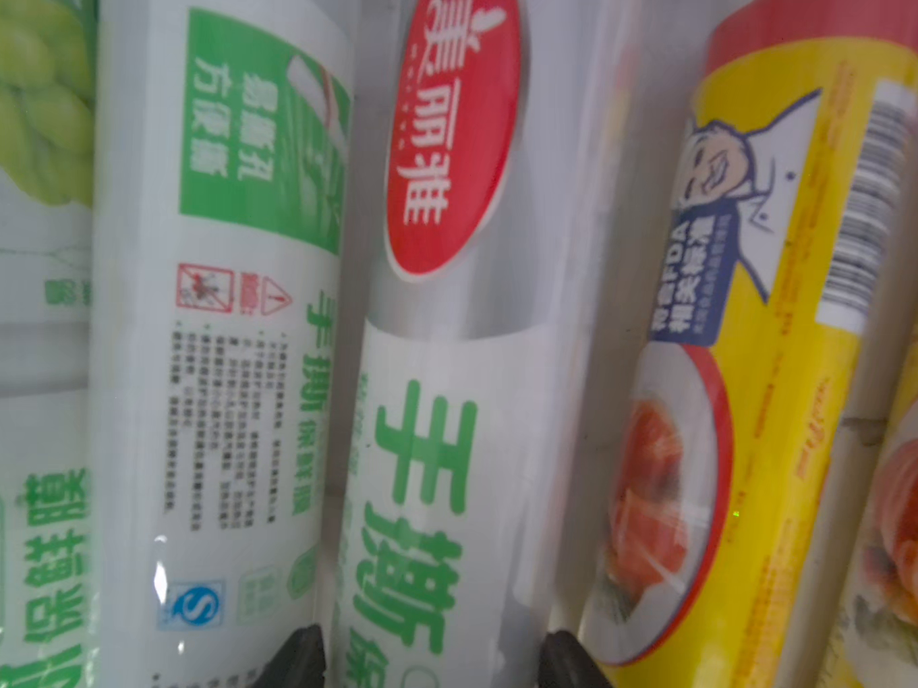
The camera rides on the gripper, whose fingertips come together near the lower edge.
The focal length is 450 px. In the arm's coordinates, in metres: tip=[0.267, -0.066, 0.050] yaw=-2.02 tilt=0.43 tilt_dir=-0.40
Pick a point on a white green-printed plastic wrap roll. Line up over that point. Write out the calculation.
White green-printed plastic wrap roll: pixel (224, 77)
Spot straight below the gripper: (438, 655)
Offset right in the picture ≈ -0.035 m
Offset up in the picture ≈ 0.102 m
Picture right, in the arm's axes = (cos(yaw), sin(yaw)) = (cos(-2.02), sin(-2.02)) = (-0.434, -0.901)
Picture up, in the arm's axes = (-sin(yaw), cos(yaw)) = (0.901, -0.434)
Move = offset right * picture right + offset up * picture up = -0.035 * (-0.434, -0.901) + 0.102 * (0.901, -0.434) = (0.107, -0.013) m
Goal = tip + move = (0.267, -0.066) + (0.107, -0.013) = (0.374, -0.079) m
Length of the move = sqrt(0.107^2 + (-0.013)^2) = 0.108 m
Already lined up (within 0.02 m)? 0.108 >= 0.02, so no
